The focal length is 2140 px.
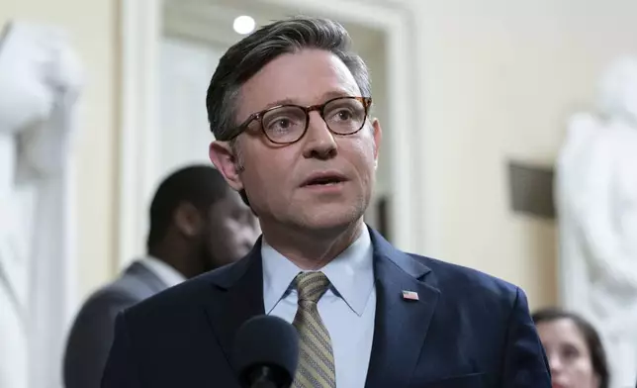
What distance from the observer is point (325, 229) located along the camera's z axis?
2937 millimetres

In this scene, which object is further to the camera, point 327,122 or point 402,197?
point 402,197

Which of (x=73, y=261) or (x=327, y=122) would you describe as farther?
(x=73, y=261)

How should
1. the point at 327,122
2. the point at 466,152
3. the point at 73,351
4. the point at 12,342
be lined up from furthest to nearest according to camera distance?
the point at 466,152
the point at 12,342
the point at 73,351
the point at 327,122

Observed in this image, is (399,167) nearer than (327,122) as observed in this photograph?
No

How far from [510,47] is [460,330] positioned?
307 inches

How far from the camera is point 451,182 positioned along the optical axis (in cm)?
985

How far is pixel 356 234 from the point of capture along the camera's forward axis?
310 cm

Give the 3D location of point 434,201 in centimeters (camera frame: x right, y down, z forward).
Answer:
(52, 3, 964)

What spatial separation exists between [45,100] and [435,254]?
293 centimetres

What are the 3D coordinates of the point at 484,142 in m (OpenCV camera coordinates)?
(0.79, -0.25, 10.16)

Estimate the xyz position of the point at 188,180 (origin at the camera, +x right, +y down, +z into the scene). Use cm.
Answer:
(-35, -4, 576)

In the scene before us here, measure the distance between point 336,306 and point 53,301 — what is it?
4.17 metres

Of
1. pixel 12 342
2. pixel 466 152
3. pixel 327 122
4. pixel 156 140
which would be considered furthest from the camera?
pixel 466 152

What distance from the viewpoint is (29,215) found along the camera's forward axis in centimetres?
709

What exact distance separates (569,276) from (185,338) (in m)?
7.02

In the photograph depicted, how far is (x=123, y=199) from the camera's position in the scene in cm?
791

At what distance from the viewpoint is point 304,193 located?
294 cm

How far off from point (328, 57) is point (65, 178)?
4.24 metres

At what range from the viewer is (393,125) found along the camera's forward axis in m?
9.57

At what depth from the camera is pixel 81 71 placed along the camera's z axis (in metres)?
7.31

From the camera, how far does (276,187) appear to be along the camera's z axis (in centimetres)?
298

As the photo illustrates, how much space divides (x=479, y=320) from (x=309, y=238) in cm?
27
